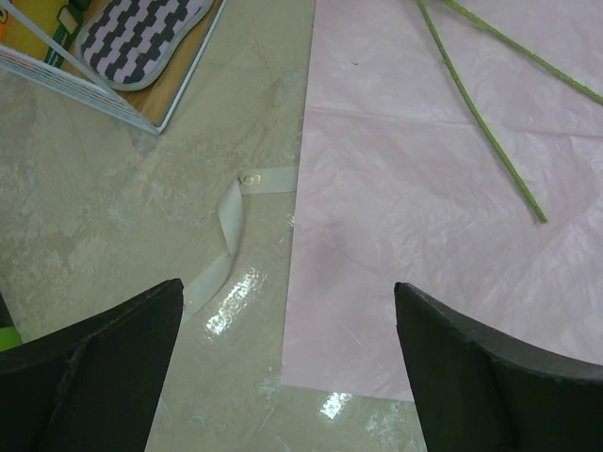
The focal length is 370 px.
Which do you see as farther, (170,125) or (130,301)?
(170,125)

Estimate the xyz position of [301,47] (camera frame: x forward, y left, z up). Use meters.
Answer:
(0.374, 0.006, 0.186)

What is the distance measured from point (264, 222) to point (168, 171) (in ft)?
0.361

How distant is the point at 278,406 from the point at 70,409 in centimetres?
29.7

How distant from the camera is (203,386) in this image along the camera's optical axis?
0.346 m

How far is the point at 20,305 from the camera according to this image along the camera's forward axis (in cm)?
35.7

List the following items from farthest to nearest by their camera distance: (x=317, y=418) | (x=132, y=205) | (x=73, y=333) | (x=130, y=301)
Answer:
(x=132, y=205), (x=317, y=418), (x=130, y=301), (x=73, y=333)

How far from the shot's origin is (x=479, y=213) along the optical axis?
351 mm

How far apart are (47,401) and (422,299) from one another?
0.101 m

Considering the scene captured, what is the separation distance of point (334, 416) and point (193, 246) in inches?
8.27

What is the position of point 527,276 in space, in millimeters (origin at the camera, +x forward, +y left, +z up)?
(344, -207, -45)

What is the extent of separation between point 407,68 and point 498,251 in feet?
0.663

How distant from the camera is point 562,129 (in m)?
0.358

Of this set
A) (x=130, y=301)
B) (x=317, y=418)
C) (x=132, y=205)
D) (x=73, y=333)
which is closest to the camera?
(x=73, y=333)

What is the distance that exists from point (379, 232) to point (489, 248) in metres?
0.106

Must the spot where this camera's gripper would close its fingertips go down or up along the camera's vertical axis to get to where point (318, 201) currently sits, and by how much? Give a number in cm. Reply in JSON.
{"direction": "up", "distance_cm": 5.0}

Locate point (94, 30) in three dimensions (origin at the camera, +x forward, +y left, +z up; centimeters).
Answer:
(34.8, 20.4, 19.1)

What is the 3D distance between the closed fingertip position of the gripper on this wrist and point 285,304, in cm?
20.9

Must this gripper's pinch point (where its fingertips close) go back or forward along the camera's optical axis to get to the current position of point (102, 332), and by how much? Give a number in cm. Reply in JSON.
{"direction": "back", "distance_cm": 5.8}

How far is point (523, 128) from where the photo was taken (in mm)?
359

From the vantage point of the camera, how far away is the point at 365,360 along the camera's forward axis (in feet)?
1.119

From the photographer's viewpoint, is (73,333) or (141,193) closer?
(73,333)

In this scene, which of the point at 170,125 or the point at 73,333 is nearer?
the point at 73,333

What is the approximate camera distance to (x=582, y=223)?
34.7cm

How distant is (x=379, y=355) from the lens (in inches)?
13.41

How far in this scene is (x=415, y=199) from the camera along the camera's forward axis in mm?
354

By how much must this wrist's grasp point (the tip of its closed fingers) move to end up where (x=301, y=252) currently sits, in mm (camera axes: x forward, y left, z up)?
(203, -2, 2)
